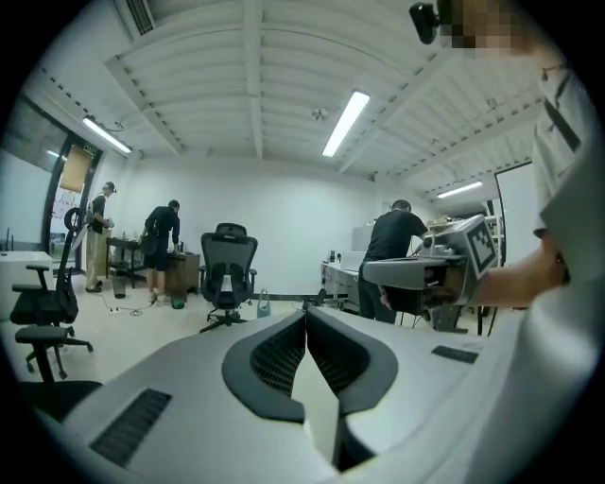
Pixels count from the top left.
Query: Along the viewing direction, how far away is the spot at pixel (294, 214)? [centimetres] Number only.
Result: 269.9
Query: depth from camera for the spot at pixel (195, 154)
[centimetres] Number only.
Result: 228.8
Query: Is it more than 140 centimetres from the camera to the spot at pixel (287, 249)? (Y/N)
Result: Y
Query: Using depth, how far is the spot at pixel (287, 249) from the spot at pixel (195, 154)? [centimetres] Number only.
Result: 282.0
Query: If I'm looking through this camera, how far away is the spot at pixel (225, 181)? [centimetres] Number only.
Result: 242.6
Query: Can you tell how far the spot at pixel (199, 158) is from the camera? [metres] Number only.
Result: 2.312
